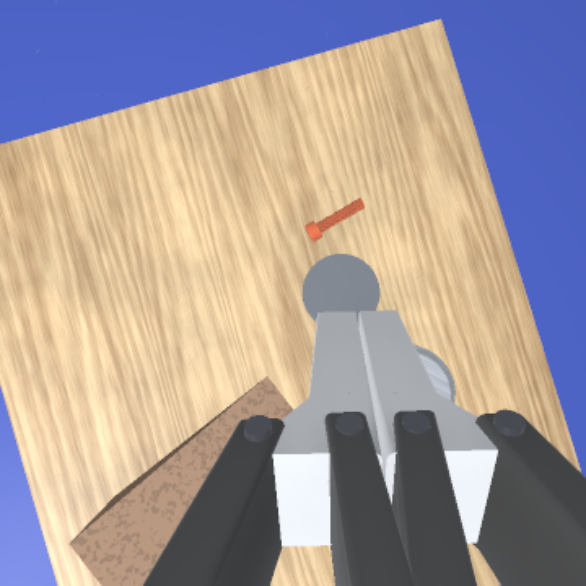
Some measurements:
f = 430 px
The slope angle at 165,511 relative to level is 24°.
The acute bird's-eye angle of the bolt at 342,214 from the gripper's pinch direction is 29°.
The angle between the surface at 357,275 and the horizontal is 0°.
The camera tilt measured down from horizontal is 88°.
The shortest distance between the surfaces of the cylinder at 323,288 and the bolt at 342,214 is 0.7 inches.
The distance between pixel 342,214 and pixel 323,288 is 2.6 inches.
